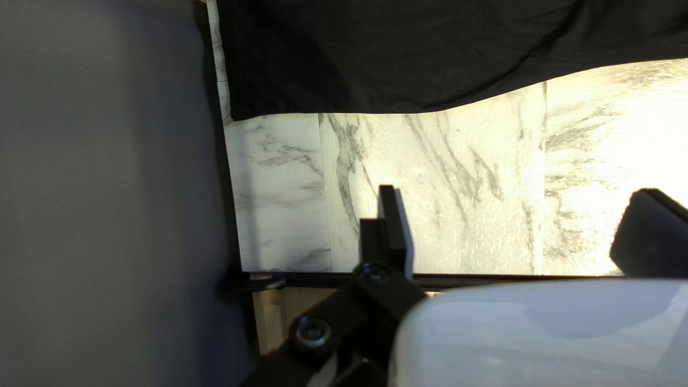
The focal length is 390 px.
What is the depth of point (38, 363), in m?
0.363
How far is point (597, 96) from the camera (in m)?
0.482
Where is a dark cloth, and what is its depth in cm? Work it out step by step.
Location: (342, 55)
Endpoints: (225, 60), (653, 60)
Size in pixels = 653 - 225 = 428 px
Real size ≈ 56.1 cm
Depth = focal length * real size / size in pixels = 390 * 56.1 / 428 = 51.1 cm
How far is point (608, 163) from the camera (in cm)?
49.4
